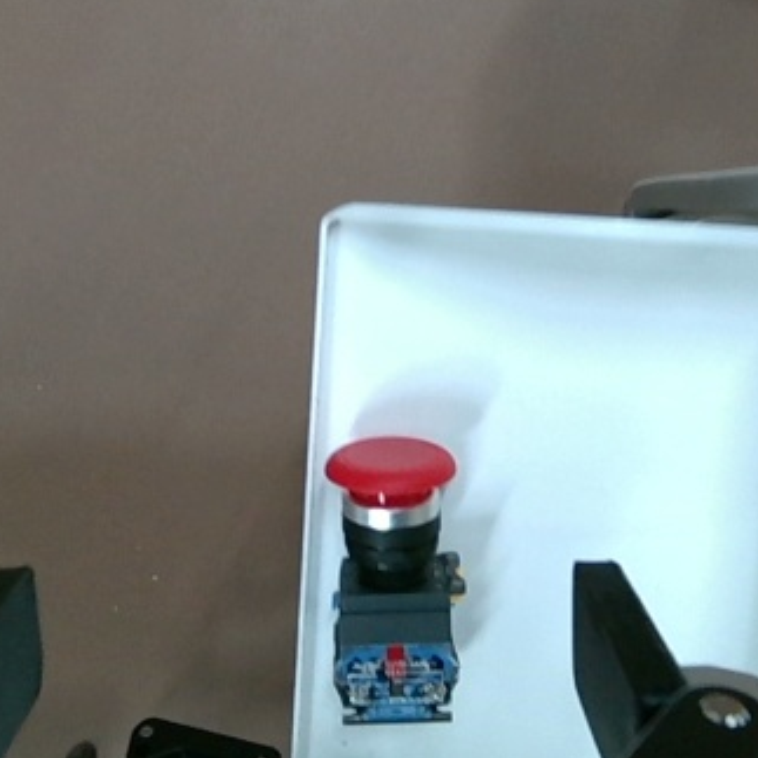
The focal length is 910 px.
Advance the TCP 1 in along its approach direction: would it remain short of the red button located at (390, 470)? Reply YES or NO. YES
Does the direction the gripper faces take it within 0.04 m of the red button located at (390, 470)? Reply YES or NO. YES
